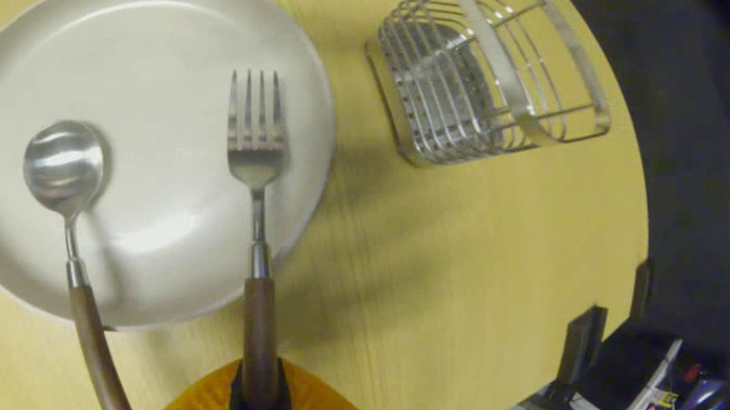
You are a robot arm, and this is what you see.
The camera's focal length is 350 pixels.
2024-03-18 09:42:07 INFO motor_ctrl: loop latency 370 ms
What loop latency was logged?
The logged loop latency was 370 ms.

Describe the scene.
A light wood-coloured table holds an off-white dish with two brown-handled utensils over it, a spoon and a fork. A silver wire basket stands nearby. Beyond the table's curved edge is a dark area with some clutter.

Along the optical axis, what's the offset from the spot at x=269, y=372 to the spot at x=263, y=4? [centimetres] Number only.
4.8

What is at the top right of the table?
A metal wire basket

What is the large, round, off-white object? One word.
Plate

